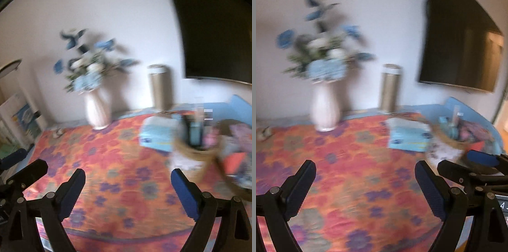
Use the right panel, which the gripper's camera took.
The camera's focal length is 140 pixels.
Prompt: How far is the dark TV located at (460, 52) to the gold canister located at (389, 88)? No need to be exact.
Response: 16 in.

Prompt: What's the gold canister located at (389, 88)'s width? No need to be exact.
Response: 3 in.

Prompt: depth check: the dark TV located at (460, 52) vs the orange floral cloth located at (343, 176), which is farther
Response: The dark TV.

